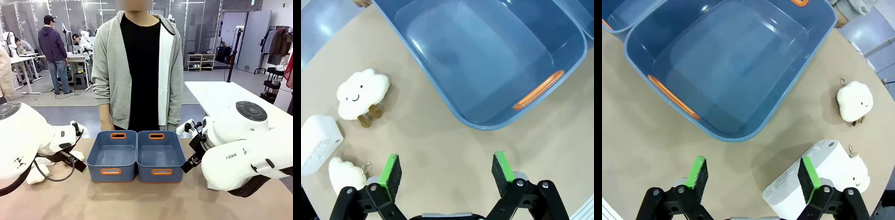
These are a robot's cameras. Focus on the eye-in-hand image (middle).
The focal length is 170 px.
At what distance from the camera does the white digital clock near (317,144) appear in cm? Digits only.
19.4
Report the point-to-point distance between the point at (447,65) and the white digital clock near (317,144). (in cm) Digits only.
23.8
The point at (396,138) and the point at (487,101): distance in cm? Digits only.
14.9
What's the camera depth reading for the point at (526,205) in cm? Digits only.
8.7
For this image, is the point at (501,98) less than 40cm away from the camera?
yes
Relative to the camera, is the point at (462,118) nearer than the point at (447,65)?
yes
